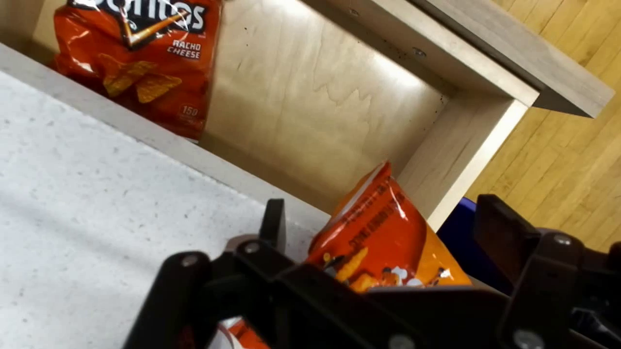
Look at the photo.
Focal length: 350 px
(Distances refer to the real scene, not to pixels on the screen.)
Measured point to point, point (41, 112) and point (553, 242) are 21.7 cm apart.
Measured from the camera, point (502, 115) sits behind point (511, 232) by 11.4 cm.
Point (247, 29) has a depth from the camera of 30.4 cm.
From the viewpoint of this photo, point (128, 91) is 28.3 cm away.
